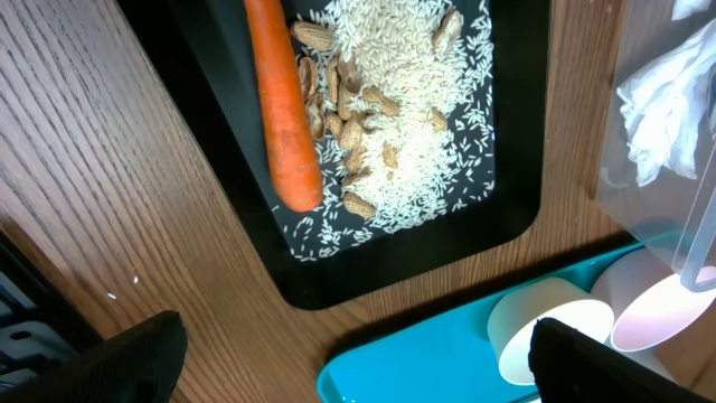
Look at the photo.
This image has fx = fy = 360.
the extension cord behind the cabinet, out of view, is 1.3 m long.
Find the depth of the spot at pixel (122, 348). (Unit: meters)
0.071 m

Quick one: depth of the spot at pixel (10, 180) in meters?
0.201 m

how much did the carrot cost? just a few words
can't tell from a photo

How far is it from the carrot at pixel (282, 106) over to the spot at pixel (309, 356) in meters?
0.252 m

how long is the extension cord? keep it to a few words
1.3 m

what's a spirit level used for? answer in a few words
checking if a surface is level

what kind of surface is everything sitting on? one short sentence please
it's all on a brown surface with a wood grain look.

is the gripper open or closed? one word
open

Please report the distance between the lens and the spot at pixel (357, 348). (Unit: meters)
0.337 m

